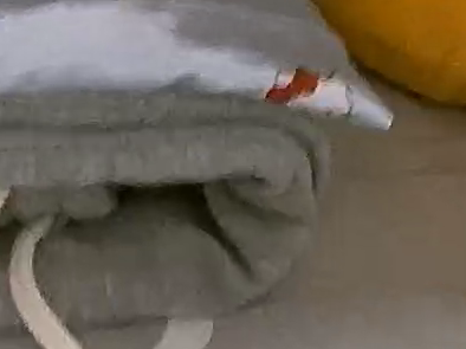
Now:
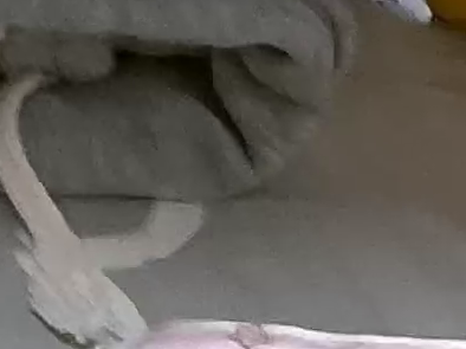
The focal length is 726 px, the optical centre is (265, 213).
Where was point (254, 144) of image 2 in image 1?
[251, 259]
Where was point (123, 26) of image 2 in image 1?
[110, 174]
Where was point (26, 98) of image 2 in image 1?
[39, 242]
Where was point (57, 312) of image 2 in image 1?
out of view
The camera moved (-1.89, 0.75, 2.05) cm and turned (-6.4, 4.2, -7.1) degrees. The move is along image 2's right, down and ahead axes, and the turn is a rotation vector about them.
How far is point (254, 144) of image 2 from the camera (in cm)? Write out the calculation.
In image 1: (251, 259)
Lens distortion: small
With the camera's turn undone = (251, 259) rotated by (6.4, -4.2, 7.1) degrees = (197, 173)
Disparity in x = 197 - 254 = -57 px
Pixels from centre = 197 - 265 = -68 px
Depth = (focal length × move right - pixels from centre × move ahead) / disparity = (726 × (-1.89) - (-68) × 2.05) / (-57) = (-1372.14 - (-139.4)) / (-57) = -1232.74 / (-57) = 21.6 cm
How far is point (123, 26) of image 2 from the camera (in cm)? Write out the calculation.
In image 1: (110, 174)
Lens distortion: too large to triangulate
Estimated depth ≈ 17.6 cm
